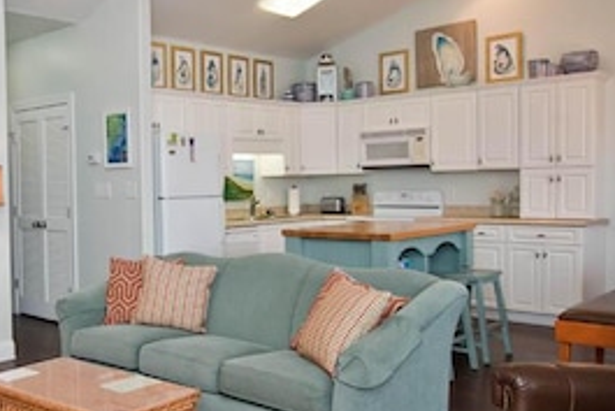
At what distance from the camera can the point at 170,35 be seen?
6.65m

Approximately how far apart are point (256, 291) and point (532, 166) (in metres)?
3.90

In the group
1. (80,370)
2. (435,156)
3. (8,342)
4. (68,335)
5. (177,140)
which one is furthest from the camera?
(435,156)

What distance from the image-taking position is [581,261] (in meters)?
6.75

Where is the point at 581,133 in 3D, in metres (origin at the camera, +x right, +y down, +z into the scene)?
(2.22, -0.60, 6.85)

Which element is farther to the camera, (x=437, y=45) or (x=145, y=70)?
(x=437, y=45)

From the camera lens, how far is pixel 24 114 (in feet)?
21.4

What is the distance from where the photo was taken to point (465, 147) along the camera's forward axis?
7.38m

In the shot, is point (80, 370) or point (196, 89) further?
point (196, 89)

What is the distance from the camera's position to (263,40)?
296 inches

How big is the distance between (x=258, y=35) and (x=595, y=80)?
2.95 meters

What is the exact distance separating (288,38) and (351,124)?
3.64ft

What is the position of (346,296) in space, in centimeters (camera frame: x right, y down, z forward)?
(15, 40, 332)

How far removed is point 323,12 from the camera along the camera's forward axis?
291 inches

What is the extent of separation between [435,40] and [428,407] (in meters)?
5.01

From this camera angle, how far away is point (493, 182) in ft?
24.7

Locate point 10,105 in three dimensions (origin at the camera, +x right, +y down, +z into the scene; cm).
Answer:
(-286, -98, 666)

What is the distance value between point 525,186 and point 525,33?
1417 millimetres

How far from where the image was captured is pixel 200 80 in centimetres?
701

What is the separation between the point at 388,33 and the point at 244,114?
1846mm

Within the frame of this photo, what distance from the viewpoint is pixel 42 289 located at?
640cm

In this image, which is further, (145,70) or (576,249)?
(576,249)

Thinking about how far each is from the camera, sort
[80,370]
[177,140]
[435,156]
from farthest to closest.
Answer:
[435,156] → [177,140] → [80,370]
